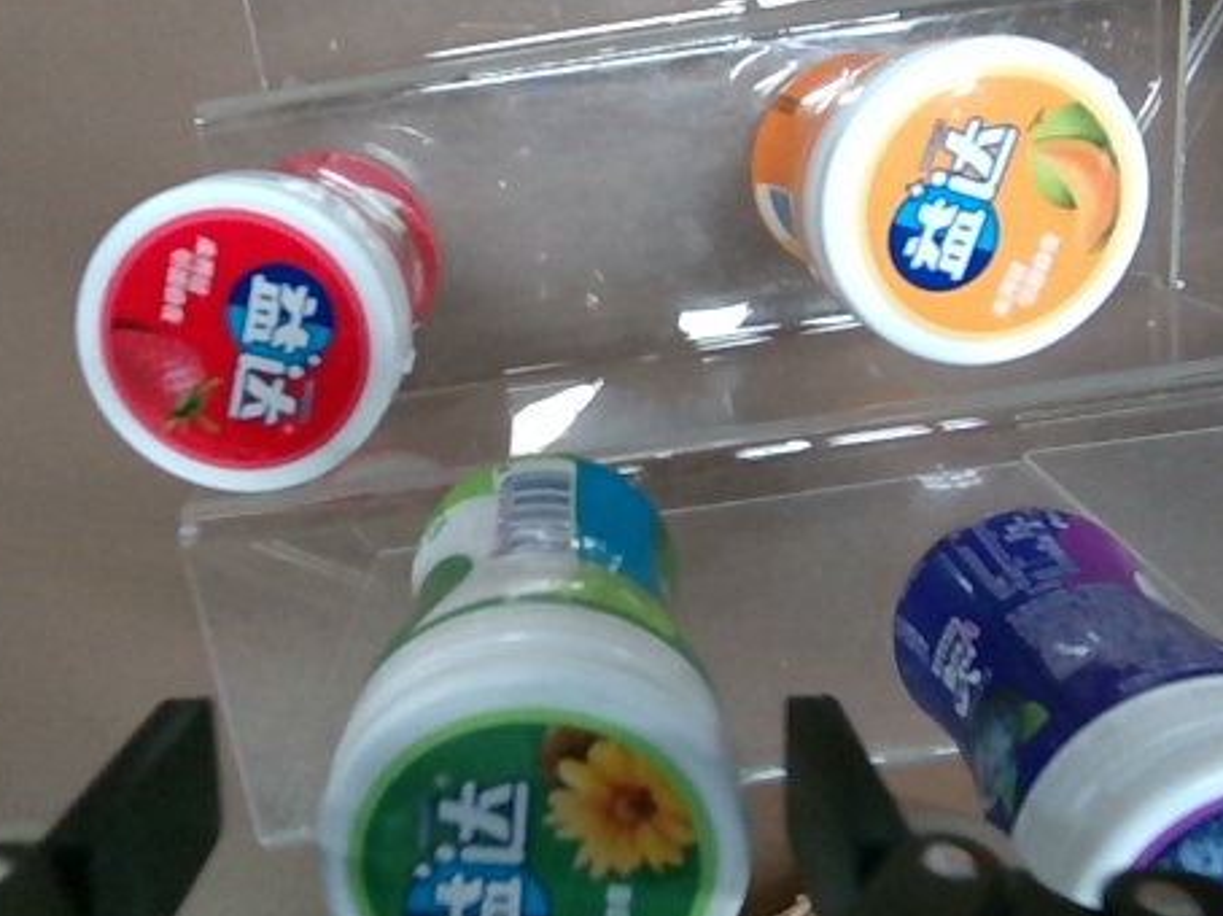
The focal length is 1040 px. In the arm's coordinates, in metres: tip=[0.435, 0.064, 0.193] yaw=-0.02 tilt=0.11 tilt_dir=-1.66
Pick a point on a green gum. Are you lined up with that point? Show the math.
Green gum: pixel (532, 774)
Spot straight below the gripper: (510, 713)
Error right in the picture ≈ 0.005 m
Error up in the picture ≈ 0.010 m (measured in the arm's xy plane; from this camera angle, the point appears below the landing spot)
Picture right, in the arm's axes = (cos(yaw), sin(yaw)) = (cos(-0.02), sin(-0.02)) = (1.000, -0.020)
Picture up, in the arm's axes = (-sin(yaw), cos(yaw)) = (0.020, 1.000)
Move = error right × picture right + error up × picture up = 0.005 × (1.000, -0.020) + 0.010 × (0.020, 1.000) = (0.005, 0.010) m
New position = tip + move = (0.435, 0.064) + (0.005, 0.010) = (0.440, 0.074) m
Length of the move = √(0.005² + 0.010²) = 0.011 m
Lined up (within 0.02 m)? 0.011 < 0.02, so yes
